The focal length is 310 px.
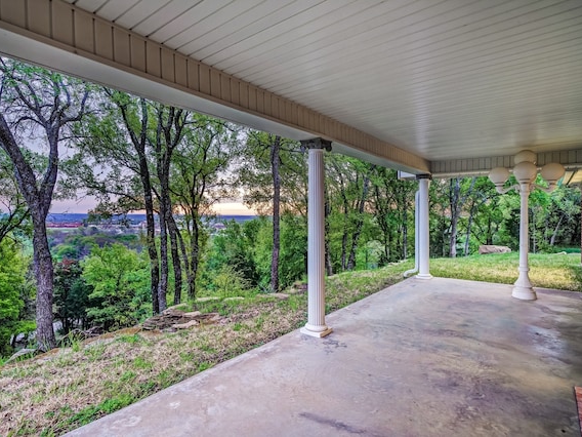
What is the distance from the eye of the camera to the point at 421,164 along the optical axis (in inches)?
300

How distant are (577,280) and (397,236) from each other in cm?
662

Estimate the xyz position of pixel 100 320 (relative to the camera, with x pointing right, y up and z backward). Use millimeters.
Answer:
(-3591, -1921, -5771)

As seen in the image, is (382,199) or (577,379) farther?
(382,199)

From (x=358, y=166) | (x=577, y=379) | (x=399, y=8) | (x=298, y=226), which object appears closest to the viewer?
(x=399, y=8)

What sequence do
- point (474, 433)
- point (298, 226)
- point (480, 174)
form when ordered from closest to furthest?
1. point (474, 433)
2. point (480, 174)
3. point (298, 226)

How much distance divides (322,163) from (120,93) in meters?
4.42

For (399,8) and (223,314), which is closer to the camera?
(399,8)

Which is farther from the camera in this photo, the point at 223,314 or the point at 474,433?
the point at 223,314

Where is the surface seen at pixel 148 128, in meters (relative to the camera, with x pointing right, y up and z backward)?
(-2.97, 1.86, -6.36)

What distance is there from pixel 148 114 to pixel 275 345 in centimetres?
520

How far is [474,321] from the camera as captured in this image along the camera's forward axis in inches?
193

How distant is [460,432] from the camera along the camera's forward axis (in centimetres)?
233

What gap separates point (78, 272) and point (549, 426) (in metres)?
6.43

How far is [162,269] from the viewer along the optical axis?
6.54 m

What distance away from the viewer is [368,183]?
12.4 m

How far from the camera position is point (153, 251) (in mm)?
6460

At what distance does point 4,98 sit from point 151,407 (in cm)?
489

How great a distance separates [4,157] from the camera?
441 cm

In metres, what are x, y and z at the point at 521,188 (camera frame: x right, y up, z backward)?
(4.51, 0.60, -6.27)

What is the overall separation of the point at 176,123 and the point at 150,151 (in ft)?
2.83

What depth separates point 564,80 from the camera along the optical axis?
300cm

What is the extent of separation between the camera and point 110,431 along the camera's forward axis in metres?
2.29
